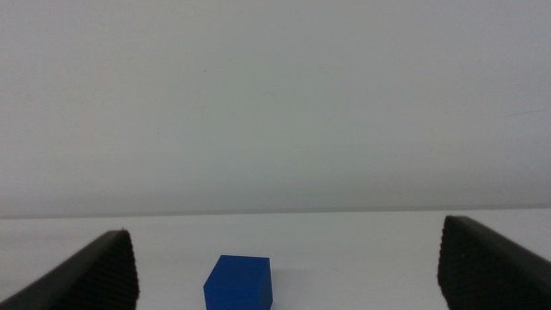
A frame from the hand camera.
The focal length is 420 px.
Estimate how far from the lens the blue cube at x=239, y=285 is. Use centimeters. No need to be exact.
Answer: approx. 37 cm
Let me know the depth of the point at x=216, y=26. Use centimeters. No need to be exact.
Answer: approx. 58 cm
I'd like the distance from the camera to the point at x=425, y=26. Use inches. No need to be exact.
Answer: approx. 22 in
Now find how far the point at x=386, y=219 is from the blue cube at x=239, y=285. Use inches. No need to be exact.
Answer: approx. 11 in
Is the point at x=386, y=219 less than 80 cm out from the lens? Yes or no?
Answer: yes
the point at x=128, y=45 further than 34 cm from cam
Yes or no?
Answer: yes
